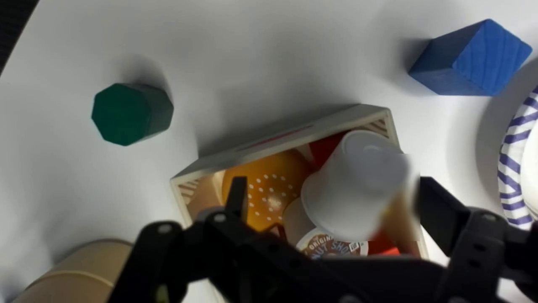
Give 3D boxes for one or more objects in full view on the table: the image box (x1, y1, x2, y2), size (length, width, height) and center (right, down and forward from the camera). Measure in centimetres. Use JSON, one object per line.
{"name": "blue wooden block", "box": [409, 19, 532, 96], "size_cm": [3.3, 3.2, 6.0], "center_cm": [11.5, -5.4, 19.0]}
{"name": "green octagonal block", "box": [92, 83, 174, 146], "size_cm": [3.6, 3.5, 4.7], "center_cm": [-8.7, -2.7, 20.8]}

